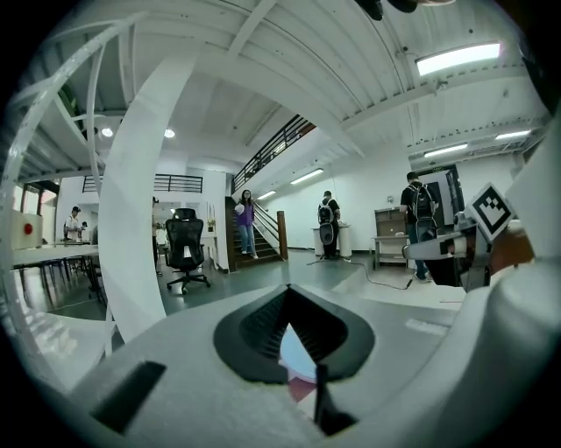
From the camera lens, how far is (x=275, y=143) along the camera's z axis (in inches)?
167.91

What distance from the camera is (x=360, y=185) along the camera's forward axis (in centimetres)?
296.1

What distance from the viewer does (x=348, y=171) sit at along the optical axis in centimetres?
318.4

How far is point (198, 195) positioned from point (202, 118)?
3.388 metres

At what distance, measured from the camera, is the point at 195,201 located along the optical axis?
534.2 cm

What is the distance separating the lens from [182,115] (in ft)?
11.642

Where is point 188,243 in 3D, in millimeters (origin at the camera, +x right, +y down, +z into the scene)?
(-1322, 320, 1569)

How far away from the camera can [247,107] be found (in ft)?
13.298

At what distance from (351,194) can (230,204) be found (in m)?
4.738

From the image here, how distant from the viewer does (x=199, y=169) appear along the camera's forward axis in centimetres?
596.4

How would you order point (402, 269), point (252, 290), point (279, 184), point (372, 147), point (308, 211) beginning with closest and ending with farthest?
1. point (252, 290)
2. point (402, 269)
3. point (372, 147)
4. point (308, 211)
5. point (279, 184)

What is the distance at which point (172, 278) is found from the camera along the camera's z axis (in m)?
1.861

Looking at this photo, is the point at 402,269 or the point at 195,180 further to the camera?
the point at 195,180

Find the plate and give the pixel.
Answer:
(294, 353)

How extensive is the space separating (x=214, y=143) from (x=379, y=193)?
23.730 feet

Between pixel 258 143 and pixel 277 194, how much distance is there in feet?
11.426

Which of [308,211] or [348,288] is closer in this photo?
[348,288]

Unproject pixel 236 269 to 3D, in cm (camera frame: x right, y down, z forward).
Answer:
(-98.2, 99.8, 247.5)
